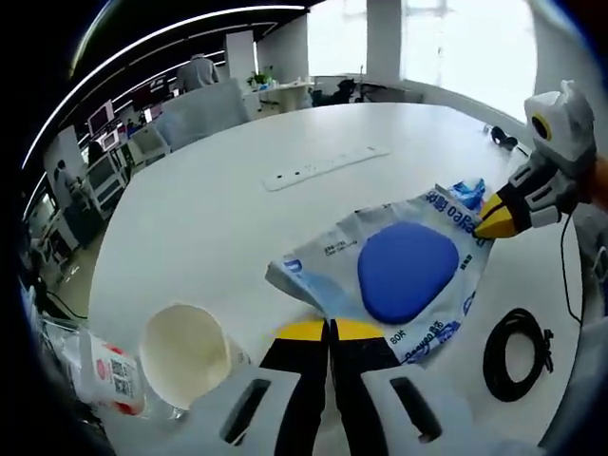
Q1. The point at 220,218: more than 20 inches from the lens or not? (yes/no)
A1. No

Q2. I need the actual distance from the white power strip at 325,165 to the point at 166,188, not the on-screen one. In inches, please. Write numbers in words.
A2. Fifteen inches

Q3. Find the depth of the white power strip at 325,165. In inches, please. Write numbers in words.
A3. Fifteen inches

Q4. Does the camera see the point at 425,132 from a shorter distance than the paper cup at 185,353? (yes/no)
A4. No

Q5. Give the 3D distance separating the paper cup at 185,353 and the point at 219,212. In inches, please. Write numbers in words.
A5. Nine inches

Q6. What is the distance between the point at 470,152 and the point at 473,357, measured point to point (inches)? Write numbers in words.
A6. Twenty-four inches

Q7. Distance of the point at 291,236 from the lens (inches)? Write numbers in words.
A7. Ten inches

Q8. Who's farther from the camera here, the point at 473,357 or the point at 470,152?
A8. The point at 470,152

